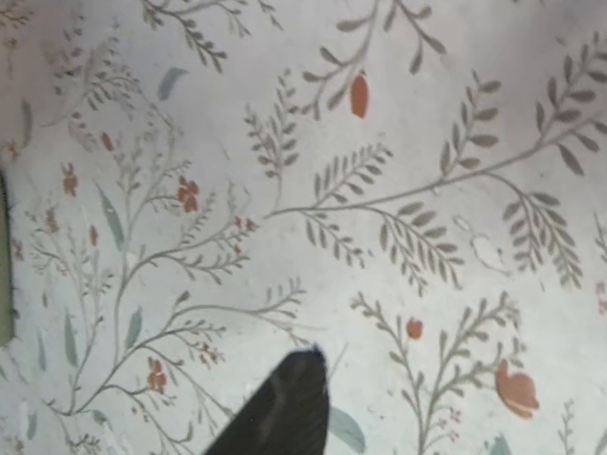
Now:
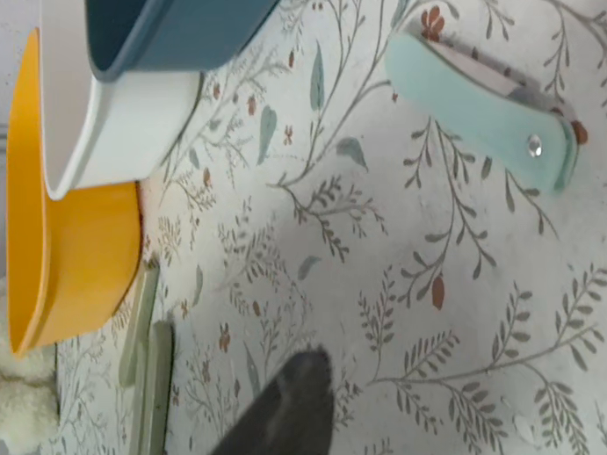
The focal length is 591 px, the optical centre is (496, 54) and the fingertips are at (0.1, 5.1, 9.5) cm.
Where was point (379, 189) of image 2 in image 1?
out of view
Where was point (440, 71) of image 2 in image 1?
out of view
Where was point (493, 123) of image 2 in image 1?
out of view
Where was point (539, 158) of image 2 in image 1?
out of view
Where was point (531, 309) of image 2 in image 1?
[498, 104]
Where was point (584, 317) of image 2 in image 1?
[581, 106]
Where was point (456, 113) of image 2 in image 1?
out of view
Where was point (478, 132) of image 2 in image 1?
out of view
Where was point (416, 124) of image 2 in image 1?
out of view
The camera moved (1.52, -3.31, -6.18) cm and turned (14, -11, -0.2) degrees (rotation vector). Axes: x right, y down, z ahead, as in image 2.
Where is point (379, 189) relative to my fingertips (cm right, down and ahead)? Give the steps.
In image 1: out of view, so can't triangulate
Estimated depth ~ 25.4 cm
Right of the camera ~ -5.1 cm
Down from the camera ~ 5.4 cm
Offset = (right, down, depth) - fingertips = (-5.1, 5.4, 25.4) - (0.1, 5.1, 9.5) = (-5.2, 0.3, 15.9) cm
Would the fingertips close on that exact spot? no
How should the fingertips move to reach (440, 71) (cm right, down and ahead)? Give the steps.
In image 1: out of view, so can't triangulate
Estimated depth ~ 21.9 cm
Right of the camera = (x - centre x) * depth / focal length = (440 - 496) * 21.9 / 591 = -2.1 cm
Down from the camera = (y - centre y) * depth / focal length = (71 - 54) * 21.9 / 591 = 0.6 cm
Offset = (right, down, depth) - fingertips = (-2.1, 0.6, 21.9) - (0.1, 5.1, 9.5) = (-2.2, -4.5, 12.4) cm
Would the fingertips close on that exact spot? no
